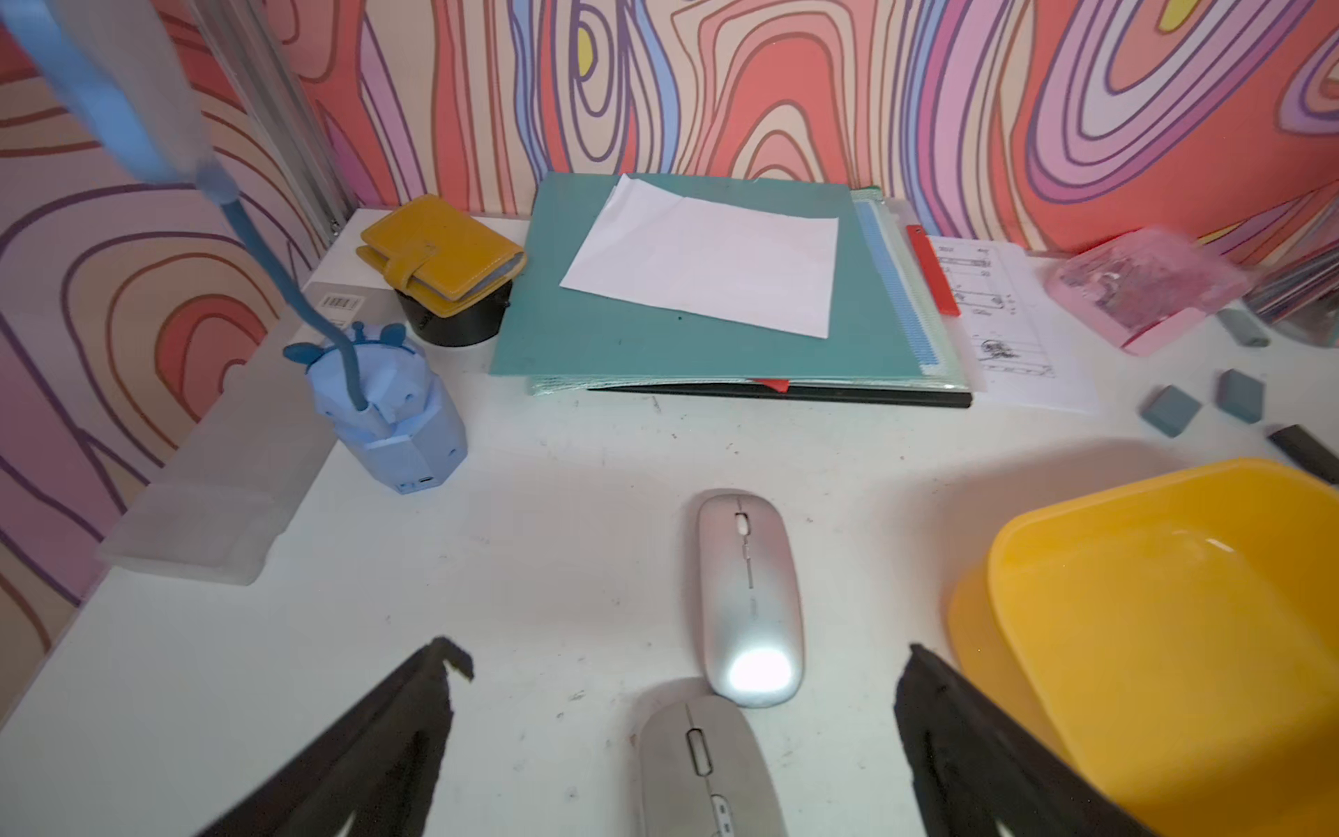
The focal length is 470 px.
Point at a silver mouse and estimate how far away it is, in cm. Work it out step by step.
Pixel: (750, 596)
Endpoints: (700, 602), (800, 597)
Size in pixels = √((800 - 700)² + (602 - 597)²) = 100 px
Physical size ≈ 5.6 cm
Depth = focal length · physical size / size in pixels = 470 · 5.6 / 100 = 26.3 cm
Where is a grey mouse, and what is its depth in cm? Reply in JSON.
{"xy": [699, 767], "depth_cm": 20.7}
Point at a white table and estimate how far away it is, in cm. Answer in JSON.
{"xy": [578, 508], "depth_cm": 30.4}
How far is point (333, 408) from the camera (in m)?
0.239
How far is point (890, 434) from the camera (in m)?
0.350
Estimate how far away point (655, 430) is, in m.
0.342
